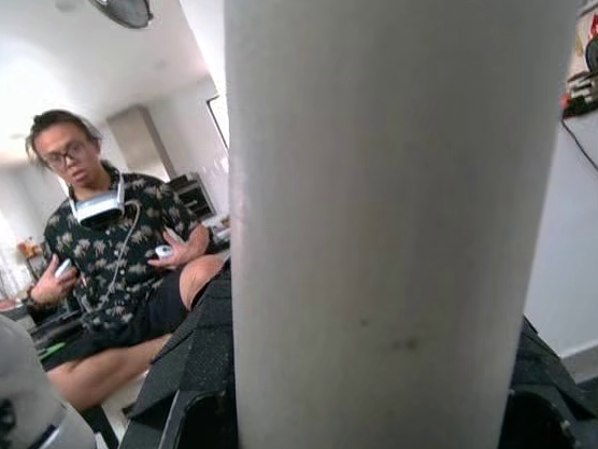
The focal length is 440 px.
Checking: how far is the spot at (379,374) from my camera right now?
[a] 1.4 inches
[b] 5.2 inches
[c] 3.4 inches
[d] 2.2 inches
[d]
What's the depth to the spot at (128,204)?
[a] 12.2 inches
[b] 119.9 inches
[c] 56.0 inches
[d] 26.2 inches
[c]
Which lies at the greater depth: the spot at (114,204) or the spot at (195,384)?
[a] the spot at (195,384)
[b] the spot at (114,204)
[b]
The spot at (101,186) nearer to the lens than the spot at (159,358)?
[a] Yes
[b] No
[b]
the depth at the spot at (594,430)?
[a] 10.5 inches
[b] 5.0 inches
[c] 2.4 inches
[c]
